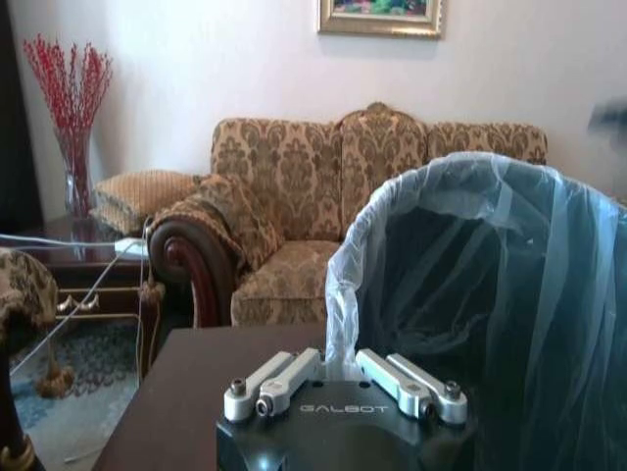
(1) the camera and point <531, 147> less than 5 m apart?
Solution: Yep.
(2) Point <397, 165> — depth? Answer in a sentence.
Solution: I'd say 1.91 m.
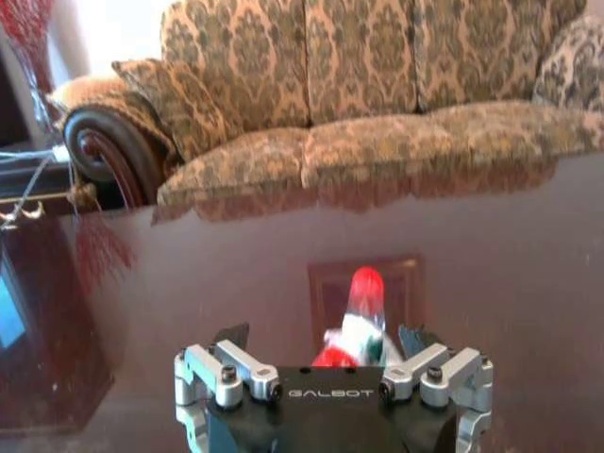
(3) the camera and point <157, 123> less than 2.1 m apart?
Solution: Yep.
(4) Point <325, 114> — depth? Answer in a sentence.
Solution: I'd say 1.55 m.
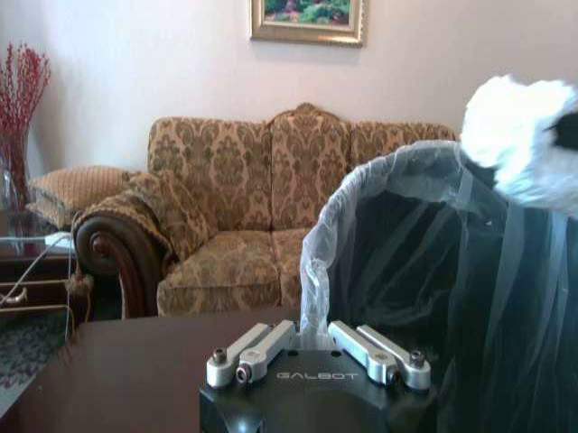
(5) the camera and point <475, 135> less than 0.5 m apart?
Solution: Yep.
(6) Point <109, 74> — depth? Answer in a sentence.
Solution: I'd say 1.95 m.
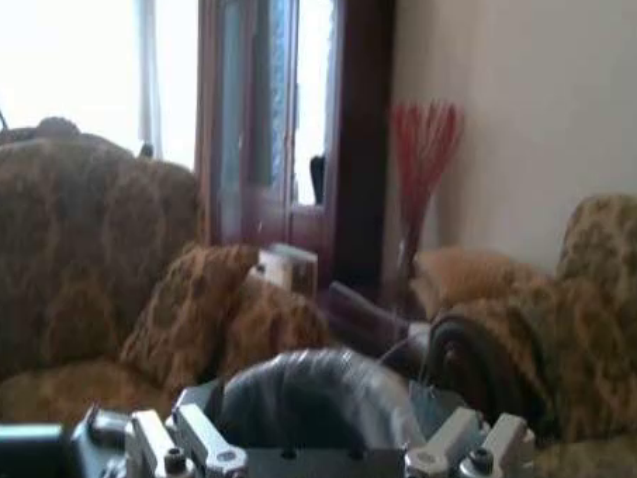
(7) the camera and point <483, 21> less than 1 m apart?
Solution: Nope.
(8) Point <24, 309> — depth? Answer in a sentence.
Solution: I'd say 1.37 m.
